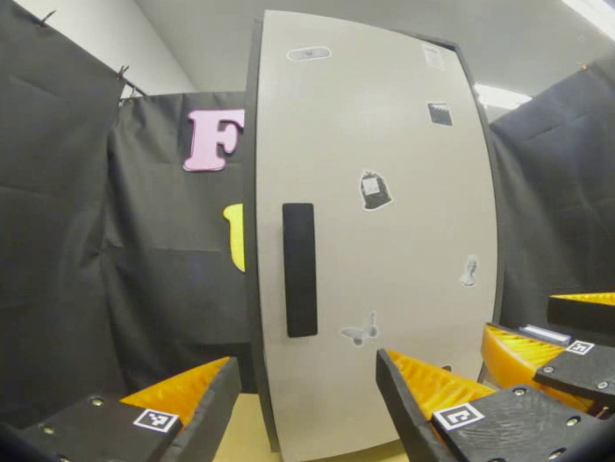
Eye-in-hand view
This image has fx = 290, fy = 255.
true distance the spot at pixel (82, 155) to the spot at pixel (227, 251) ... 788 mm
straight-line distance the spot at pixel (96, 260) to the spot at pixel (239, 274) ... 612 mm
depth at the spot at pixel (179, 200) ... 1068 mm
range the spot at pixel (179, 200) to the spot at pixel (209, 98) ... 648 mm
z offset the spot at pixel (209, 98) from the spot at pixel (227, 251) ... 161 mm
